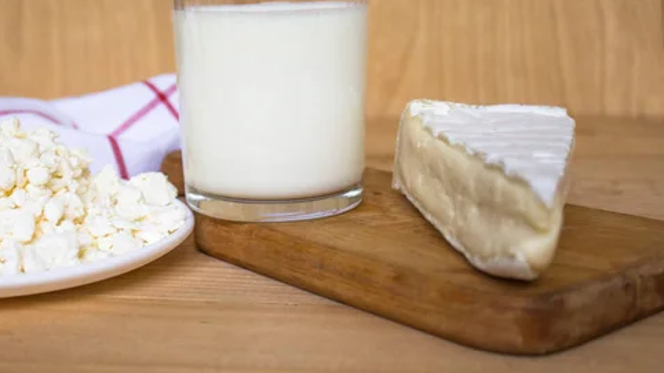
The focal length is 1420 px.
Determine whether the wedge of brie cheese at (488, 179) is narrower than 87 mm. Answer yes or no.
Yes
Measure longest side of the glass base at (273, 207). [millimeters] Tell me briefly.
I'd put the glass base at (273, 207) at 67 mm.
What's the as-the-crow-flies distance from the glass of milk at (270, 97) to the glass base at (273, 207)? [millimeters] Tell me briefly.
Just about 44 mm.
